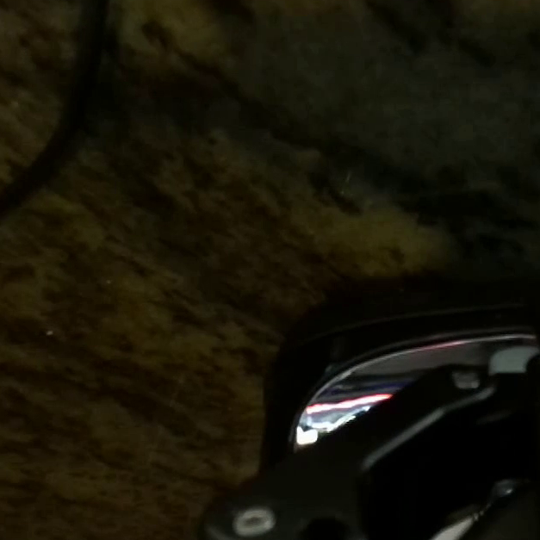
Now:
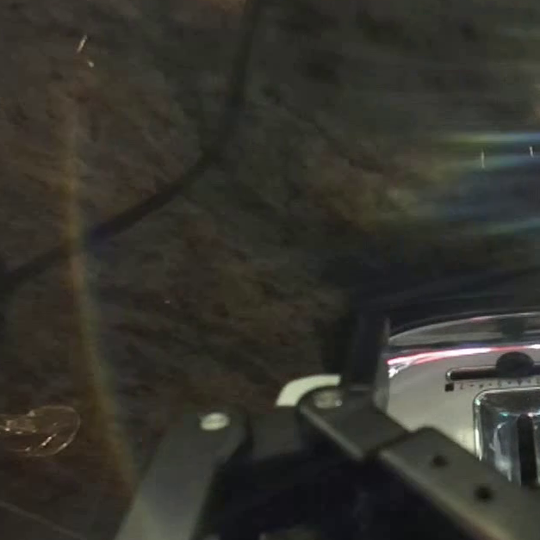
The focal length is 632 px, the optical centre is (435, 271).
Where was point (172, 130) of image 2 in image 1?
[22, 91]
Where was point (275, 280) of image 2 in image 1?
[188, 301]
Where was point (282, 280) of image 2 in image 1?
[198, 301]
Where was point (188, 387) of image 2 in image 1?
[92, 442]
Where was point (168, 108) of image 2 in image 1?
[11, 57]
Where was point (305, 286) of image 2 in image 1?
[229, 308]
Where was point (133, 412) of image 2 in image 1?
[28, 475]
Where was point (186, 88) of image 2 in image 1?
[33, 26]
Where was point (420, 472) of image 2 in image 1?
on the gripper
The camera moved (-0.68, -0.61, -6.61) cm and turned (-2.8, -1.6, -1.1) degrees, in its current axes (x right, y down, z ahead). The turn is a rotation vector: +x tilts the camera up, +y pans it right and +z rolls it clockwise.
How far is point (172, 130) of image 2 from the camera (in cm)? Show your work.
Same point in image 1: (22, 91)
Lens distortion: small
Corrected for the turn = (22, 91) rotated by (2.8, 1.6, 1.1) degrees = (44, 53)
Disparity in x = 44 - 172 = -128 px
Pixels from centre = 44 - 435 = -391 px
Depth = (focal length * move right - pixels from centre * move ahead) / disparity = (632 * (-0.68) - (-391) * (-6.61)) / (-128) = (-429.76 - 2584.51) / (-128) = -3014.27 / (-128) = 23.5 cm
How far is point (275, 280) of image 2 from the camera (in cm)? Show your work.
Same point in image 1: (188, 301)
Lens distortion: small
Corrected for the turn = (188, 301) rotated by (2.8, 1.6, 1.1) degrees = (208, 265)
Disparity in x = 208 - 275 = -67 px
Pixels from centre = 208 - 435 = -227 px
Depth = (focal length * move right - pixels from centre * move ahead) / disparity = (632 * (-0.68) - (-227) * (-6.61)) / (-67) = (-429.76 - 1500.47) / (-67) = -1930.23 / (-67) = 28.8 cm
